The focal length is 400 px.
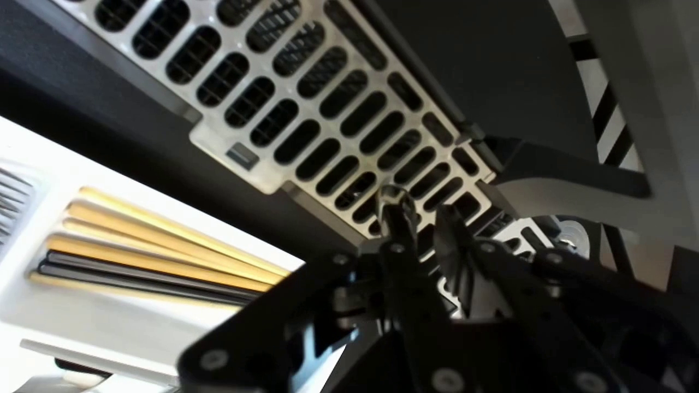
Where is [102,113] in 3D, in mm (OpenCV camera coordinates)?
(-150, -50, 240)

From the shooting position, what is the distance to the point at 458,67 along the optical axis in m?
0.366

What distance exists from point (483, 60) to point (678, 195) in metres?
0.278

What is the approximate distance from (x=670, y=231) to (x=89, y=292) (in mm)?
311

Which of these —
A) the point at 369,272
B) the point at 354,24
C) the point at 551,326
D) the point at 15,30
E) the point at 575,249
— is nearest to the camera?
the point at 551,326

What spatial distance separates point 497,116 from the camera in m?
0.408

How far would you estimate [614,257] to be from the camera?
602 mm

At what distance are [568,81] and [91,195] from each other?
0.466m

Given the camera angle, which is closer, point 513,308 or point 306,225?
point 513,308

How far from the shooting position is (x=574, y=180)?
16.9cm

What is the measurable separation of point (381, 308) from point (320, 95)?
0.276 ft

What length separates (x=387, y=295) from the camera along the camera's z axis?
98 millimetres

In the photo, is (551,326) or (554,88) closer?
(551,326)

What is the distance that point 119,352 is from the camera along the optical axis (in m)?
0.238

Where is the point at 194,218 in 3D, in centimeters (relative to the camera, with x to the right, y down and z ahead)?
(-10.0, 1.3, 25.3)

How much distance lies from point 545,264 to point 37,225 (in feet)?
0.801

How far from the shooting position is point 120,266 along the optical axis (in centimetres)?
25.8

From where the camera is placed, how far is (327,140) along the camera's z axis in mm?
171

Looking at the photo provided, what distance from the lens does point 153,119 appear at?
0.254 m

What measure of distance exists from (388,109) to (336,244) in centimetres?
19.3

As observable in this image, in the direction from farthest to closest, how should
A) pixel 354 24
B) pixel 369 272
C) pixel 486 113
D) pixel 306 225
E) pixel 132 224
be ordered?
pixel 486 113
pixel 306 225
pixel 132 224
pixel 354 24
pixel 369 272

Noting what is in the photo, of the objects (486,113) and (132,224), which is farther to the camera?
(486,113)

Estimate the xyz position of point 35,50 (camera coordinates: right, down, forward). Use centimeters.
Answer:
(-17.3, -8.0, 21.8)
